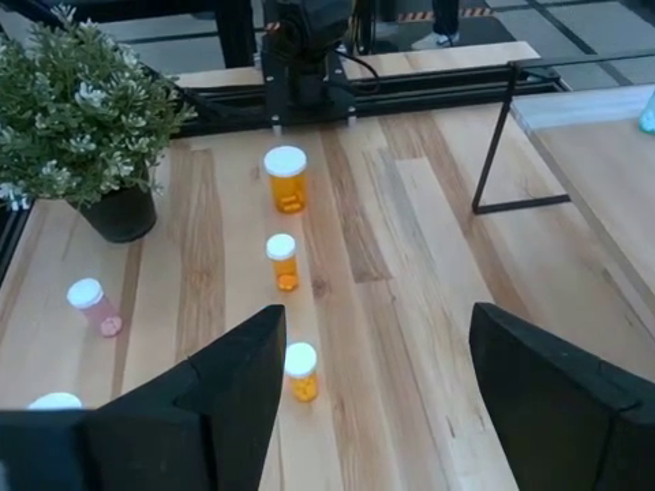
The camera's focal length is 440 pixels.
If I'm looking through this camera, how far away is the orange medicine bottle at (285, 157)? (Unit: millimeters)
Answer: 484 millimeters from the camera.
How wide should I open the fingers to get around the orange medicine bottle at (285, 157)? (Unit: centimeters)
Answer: Around 3.8 centimeters across.
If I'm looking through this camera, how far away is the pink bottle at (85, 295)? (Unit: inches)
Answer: The depth is 14.8 inches.
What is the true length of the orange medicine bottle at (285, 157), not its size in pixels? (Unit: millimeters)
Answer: Around 75 millimeters long.
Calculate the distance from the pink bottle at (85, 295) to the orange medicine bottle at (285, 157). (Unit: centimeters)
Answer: Estimated: 23.8 centimeters.
